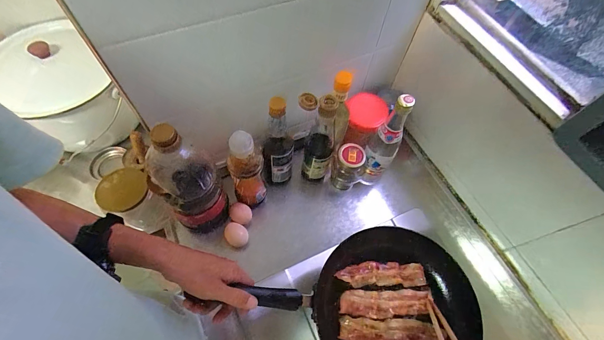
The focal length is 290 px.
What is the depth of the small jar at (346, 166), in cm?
67.5
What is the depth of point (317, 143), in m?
0.60
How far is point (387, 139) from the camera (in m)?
0.60
